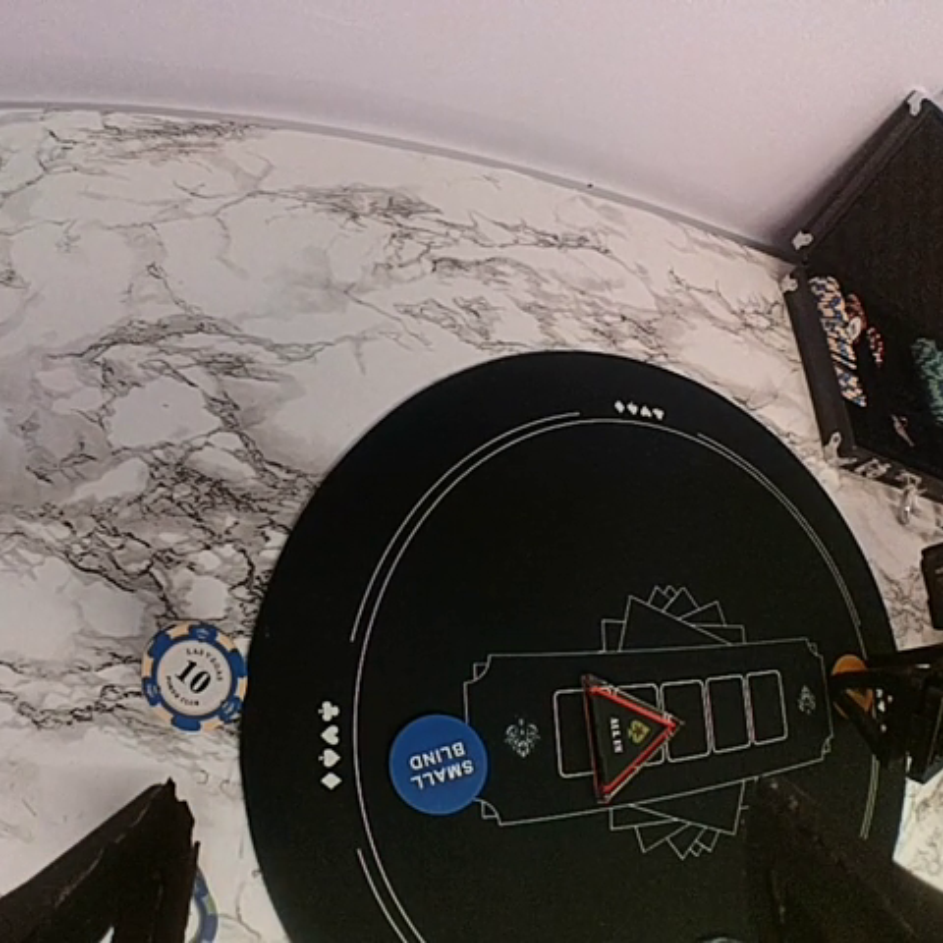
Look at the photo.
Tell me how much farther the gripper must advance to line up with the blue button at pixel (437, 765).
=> Approx. 15 cm
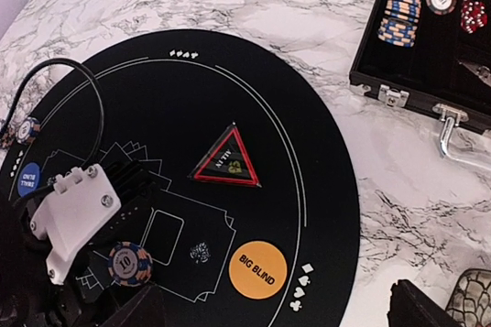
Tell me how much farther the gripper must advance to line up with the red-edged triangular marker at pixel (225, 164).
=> Approx. 19 cm
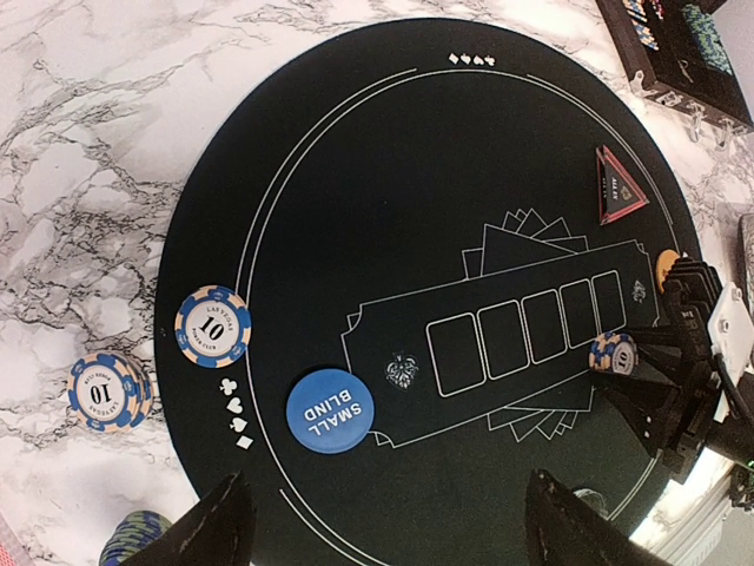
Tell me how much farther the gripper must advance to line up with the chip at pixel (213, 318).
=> Approx. 10 cm
